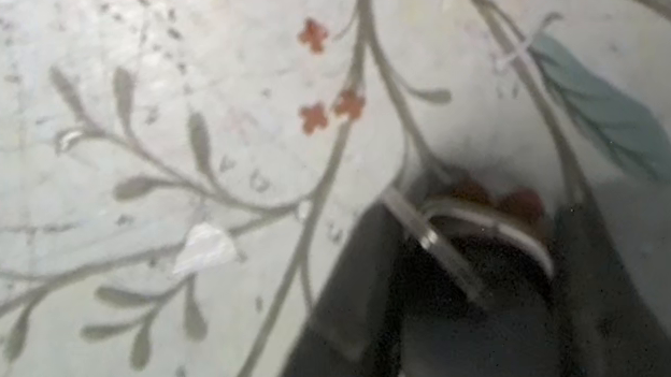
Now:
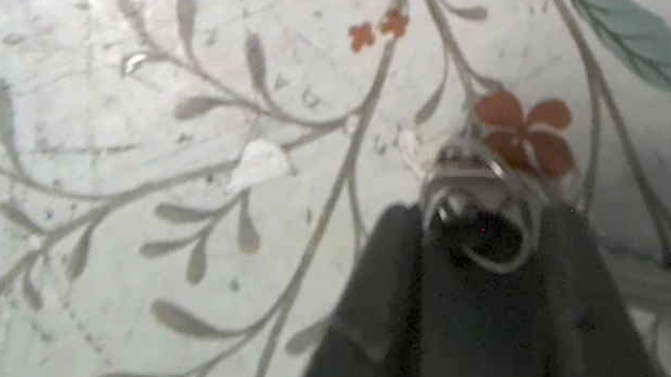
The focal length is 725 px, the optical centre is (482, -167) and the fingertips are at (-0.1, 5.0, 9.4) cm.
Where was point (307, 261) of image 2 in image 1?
[257, 350]
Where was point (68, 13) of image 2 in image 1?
out of view
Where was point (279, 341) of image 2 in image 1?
out of view
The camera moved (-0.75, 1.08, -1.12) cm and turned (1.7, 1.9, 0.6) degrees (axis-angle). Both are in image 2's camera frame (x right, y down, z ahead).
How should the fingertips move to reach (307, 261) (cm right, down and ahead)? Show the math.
In image 1: (257, 350)
Lens distortion: small
Without the rotation = (257, 350) rotated by (-1.7, -1.9, -0.6) degrees = (231, 392)
Parallax in y = 392 − 261 = 131 px
Pixels from centre = 392 − (-167) = 559 px
Depth = (focal length × move down − pixels from centre × move ahead) / parallax = (725 × 1.08 − 559 × (-1.12)) / 131 = (783 − (-626.08)) / 131 = 1409.08 / 131 = 10.8 cm
Right of the camera ≈ -2.6 cm
Down from the camera ≈ 6.0 cm
From the fingertips = (right, down, depth) − fingertips = (-2.6, 6.0, 10.8) − (-0.1, 5.0, 9.4) = (-2.5, 1.0, 1.4) cm
Would closing now pinch that exact spot? maybe
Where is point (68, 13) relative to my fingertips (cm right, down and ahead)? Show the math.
In image 1: out of view, so can't triangulate
Estimated depth ≈ 10.4 cm
Right of the camera ≈ -5.9 cm
Down from the camera ≈ 2.4 cm
From the fingertips = (right, down, depth) − fingertips = (-5.9, 2.4, 10.4) − (-0.1, 5.0, 9.4) = (-5.8, -2.6, 1.0) cm
Would closing now pinch that exact spot? no
